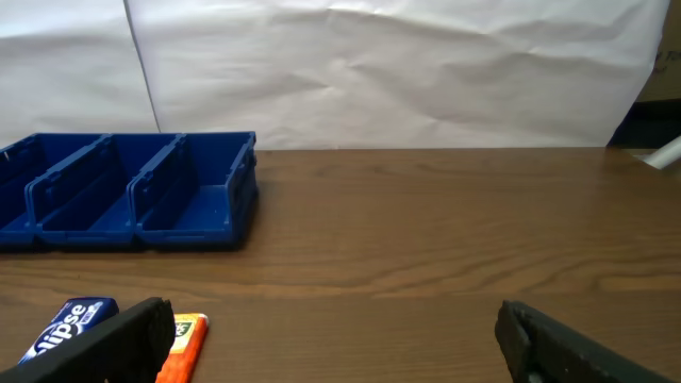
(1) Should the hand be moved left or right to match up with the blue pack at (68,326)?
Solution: left
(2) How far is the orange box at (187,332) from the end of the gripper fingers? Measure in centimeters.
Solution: 22
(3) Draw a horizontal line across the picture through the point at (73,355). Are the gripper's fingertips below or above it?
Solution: above
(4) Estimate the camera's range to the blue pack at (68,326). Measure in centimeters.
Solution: 26
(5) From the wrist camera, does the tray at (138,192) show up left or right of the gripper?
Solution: left
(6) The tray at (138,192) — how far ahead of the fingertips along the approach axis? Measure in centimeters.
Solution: 23
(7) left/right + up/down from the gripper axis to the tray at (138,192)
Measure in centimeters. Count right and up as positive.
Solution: -20, -9
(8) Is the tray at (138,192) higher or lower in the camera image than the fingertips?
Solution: higher
